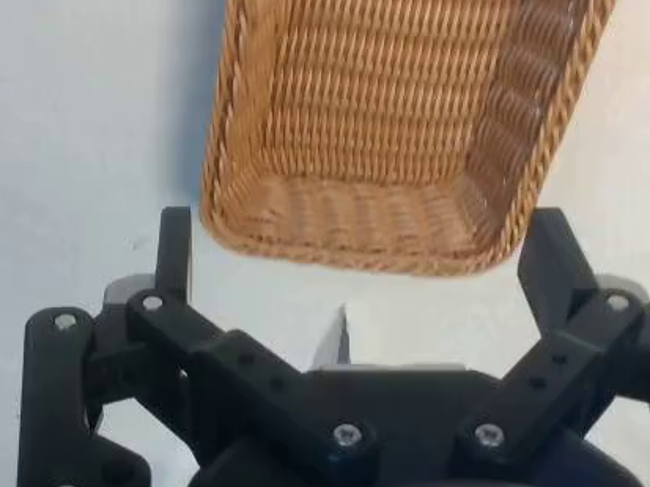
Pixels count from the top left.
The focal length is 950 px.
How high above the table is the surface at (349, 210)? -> It's 2.8 cm up.
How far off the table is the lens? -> It's 51.8 cm up.
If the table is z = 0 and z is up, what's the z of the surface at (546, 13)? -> Its height is 2.5 cm.
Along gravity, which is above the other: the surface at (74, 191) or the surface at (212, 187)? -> It's the surface at (212, 187).
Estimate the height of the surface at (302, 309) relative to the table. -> Its height is 0.0 cm.
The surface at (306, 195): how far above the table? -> It's 2.0 cm up.
